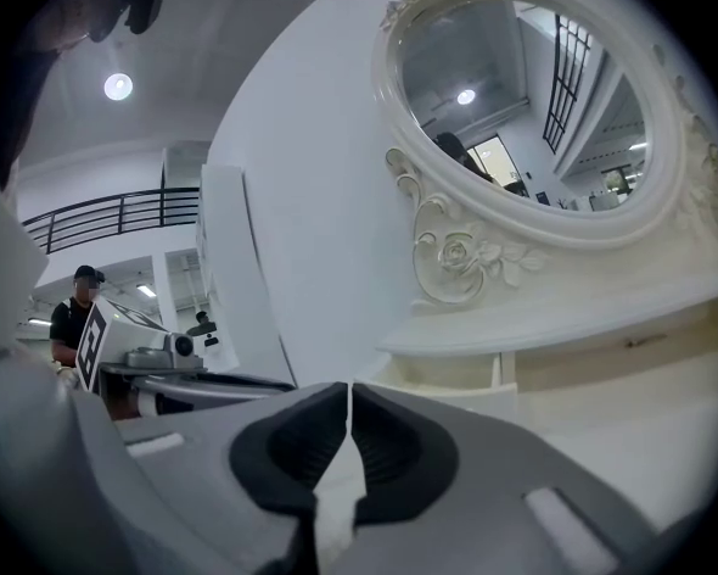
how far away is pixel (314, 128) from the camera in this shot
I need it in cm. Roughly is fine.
49 cm
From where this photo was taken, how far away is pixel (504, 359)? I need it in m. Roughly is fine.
0.16 m
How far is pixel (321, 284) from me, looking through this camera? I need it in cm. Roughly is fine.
59 cm
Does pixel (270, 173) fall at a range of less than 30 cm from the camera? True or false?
False
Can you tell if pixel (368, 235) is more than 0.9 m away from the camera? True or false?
False
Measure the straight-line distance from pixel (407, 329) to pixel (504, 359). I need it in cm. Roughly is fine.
17 cm
